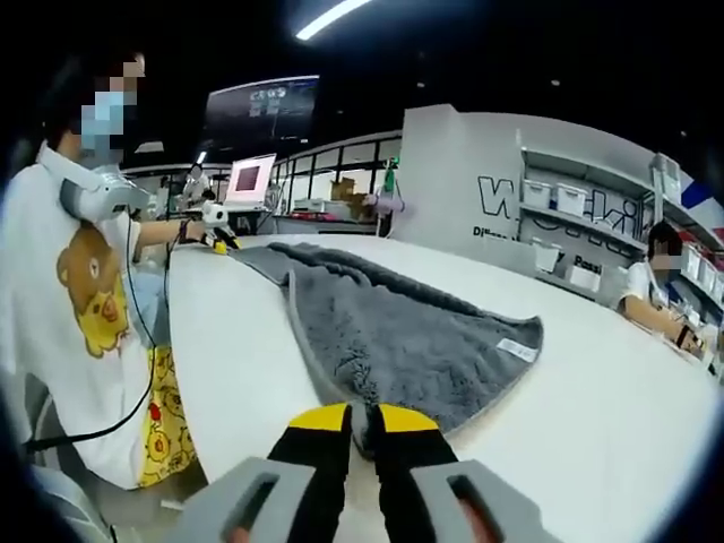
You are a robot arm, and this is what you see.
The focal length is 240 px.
Who's farther from the camera here, the spot at (395, 208) or the spot at (233, 371)? The spot at (395, 208).
Work out how much farther the spot at (532, 235) lies from the camera than the spot at (365, 344) does. 1.85m.
Distance from camera: which is greater, the spot at (412, 140) or the spot at (558, 212)? The spot at (412, 140).
Camera-to-spot at (462, 180) range? 2.48m.
Give the 3D distance separating the spot at (365, 344) and the spot at (462, 180). 2.90m.
